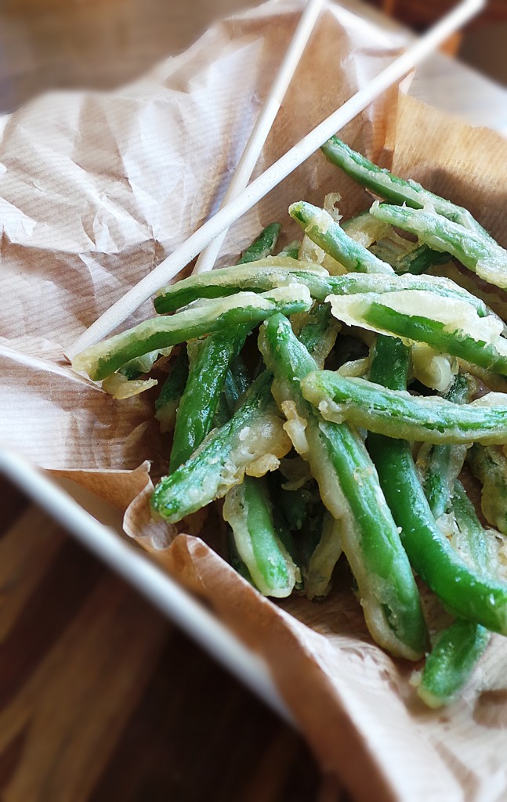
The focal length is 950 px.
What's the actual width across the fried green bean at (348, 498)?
12 mm.
